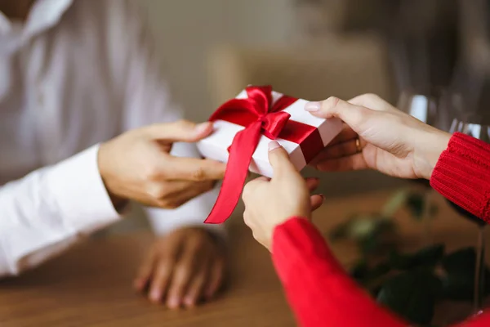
depth reading for the sweater cuff at pixel (465, 175):
615 mm.
the shirt cuff at pixel (81, 193) depth from viewpoint:
746 mm.
farthest of the point at (368, 252) and the white gift box at pixel (261, 150):
The point at (368, 252).
viewer distance to the point at (119, 105):
1038 mm.
the point at (144, 42) distance from lens:
1024 mm.
